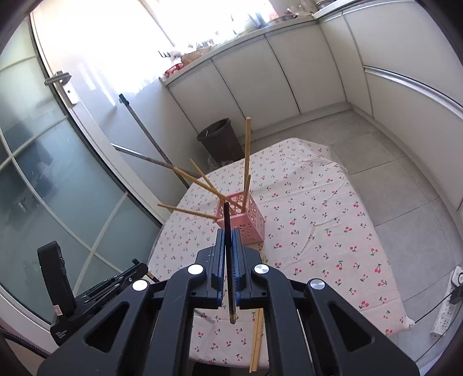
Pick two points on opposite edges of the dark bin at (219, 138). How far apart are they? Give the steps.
Actual span ~ 21.5 cm
Opposite edges: (207, 149), (236, 137)
Span in the image = sqrt((236 - 207)**2 + (149 - 137)**2) = 31 px
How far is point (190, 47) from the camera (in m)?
1.326
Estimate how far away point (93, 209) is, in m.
0.420
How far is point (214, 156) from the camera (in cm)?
121.2
